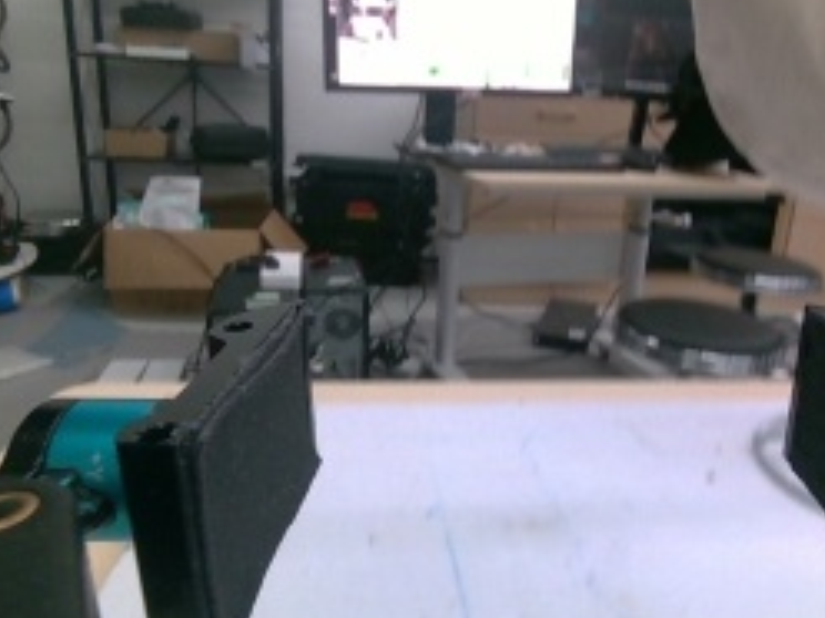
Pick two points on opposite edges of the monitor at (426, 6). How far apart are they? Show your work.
Physical size ≈ 58.5 cm
Endpoints: (327, 2), (573, 12)
Size in pixels = √((573 - 327)² + (12 - 2)²) = 246 px
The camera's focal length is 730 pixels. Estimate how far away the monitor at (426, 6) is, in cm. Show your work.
Distance from the camera = focal length · physical size / size in pixels = 730 · 58.5 / 246 = 173.6 cm
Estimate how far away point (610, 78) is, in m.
1.904
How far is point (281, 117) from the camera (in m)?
2.838
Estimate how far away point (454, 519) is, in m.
0.327
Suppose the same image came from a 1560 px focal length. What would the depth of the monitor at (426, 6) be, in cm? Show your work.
Distance from the camera = focal length · physical size / size in pixels = 1560 · 58.5 / 246 = 371.0 cm
